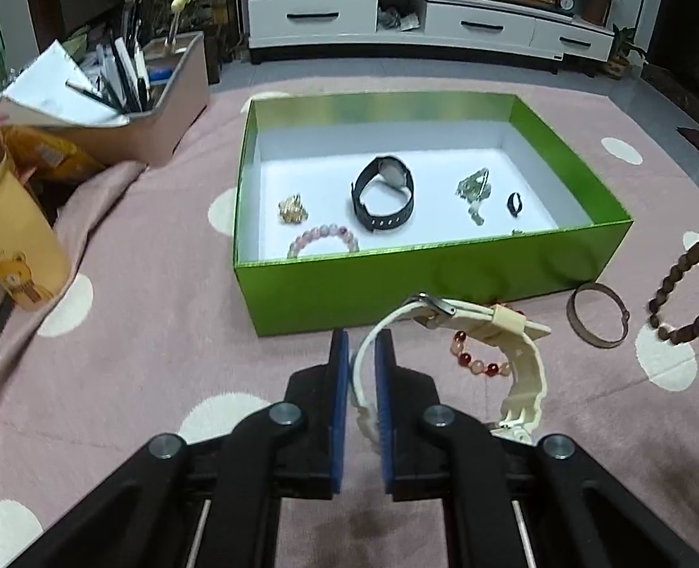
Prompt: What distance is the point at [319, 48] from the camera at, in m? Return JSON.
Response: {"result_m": 1.604}

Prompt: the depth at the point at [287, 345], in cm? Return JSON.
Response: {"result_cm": 25.3}

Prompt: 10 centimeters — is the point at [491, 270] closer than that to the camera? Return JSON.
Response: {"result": false}

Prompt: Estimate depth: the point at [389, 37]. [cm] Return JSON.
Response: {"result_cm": 156.0}

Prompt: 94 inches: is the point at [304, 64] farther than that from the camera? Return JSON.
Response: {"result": false}

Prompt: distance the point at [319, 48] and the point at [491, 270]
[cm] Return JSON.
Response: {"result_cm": 177.5}

